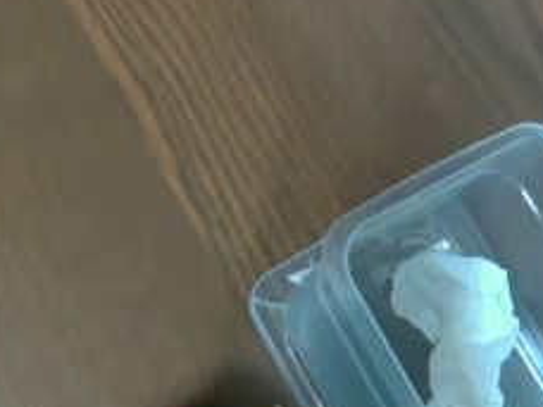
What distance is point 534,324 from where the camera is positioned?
0.44 m

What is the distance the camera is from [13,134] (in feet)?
1.28

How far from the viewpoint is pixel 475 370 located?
1.266 feet

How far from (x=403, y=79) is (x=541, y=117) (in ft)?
0.32

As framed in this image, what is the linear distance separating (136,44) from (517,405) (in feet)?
0.94

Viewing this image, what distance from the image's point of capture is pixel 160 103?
422mm

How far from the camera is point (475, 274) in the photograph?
39.8 centimetres

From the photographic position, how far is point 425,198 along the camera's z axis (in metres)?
0.38

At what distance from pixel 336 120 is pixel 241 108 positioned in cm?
5.6

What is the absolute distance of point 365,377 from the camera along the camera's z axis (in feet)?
1.20

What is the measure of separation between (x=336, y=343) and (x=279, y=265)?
0.178 feet

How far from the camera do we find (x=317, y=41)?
0.47 metres

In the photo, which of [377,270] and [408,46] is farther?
[408,46]

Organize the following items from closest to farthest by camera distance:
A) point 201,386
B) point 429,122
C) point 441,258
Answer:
1. point 201,386
2. point 441,258
3. point 429,122

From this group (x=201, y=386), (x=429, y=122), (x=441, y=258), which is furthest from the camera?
(x=429, y=122)

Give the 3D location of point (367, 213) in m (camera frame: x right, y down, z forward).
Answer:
(0.044, 0.005, 0.360)

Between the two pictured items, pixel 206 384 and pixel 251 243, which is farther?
pixel 251 243

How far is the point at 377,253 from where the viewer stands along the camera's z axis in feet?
1.36

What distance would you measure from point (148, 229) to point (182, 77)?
0.09 metres

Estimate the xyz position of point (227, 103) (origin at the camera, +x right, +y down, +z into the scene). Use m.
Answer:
(-0.025, -0.054, 0.434)

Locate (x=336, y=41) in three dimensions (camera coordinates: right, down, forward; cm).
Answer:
(3.8, -9.4, 47.1)

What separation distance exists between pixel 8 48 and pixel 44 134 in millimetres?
51
